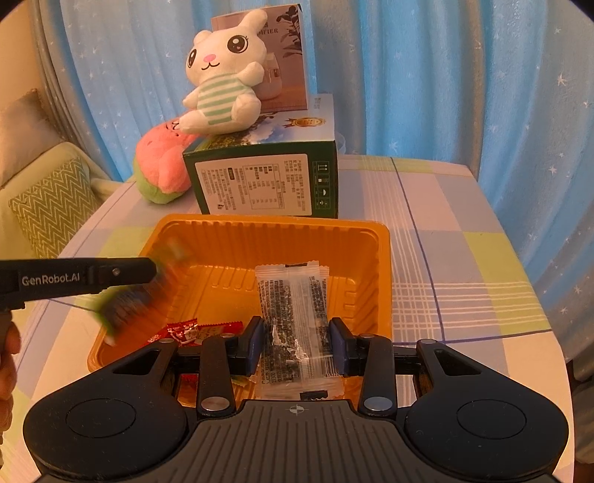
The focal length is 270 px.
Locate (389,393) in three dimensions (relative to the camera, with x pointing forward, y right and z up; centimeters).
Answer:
(6.1, 2.3, -3.4)

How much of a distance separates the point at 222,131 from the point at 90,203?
1024 millimetres

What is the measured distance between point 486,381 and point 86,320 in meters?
0.440

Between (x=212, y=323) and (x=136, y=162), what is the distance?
352 mm

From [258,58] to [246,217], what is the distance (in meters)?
0.211

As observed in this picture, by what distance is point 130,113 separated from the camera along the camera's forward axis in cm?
84.5

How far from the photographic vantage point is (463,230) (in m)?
0.357

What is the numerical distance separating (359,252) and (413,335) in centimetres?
10.4

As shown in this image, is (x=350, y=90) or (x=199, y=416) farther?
(x=350, y=90)

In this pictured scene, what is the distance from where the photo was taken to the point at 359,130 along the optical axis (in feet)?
1.763

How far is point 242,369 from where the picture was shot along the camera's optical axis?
9.0 cm

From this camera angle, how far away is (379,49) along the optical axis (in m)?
0.433

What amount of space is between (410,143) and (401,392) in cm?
57.6

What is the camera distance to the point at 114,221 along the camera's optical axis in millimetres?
467

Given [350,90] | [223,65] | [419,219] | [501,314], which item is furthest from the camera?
[350,90]

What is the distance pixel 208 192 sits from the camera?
1.218 ft

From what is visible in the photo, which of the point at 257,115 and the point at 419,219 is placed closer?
the point at 257,115

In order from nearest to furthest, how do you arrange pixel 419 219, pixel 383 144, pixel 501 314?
1. pixel 501 314
2. pixel 419 219
3. pixel 383 144

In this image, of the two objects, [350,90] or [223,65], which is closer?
[223,65]

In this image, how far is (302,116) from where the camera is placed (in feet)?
1.235

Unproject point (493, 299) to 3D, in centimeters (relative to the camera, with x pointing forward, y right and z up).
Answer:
(27.4, 24.0, -5.1)

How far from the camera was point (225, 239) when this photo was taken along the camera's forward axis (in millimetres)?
318

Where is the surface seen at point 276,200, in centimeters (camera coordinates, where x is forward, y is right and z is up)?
(37.0, -2.7, 7.7)
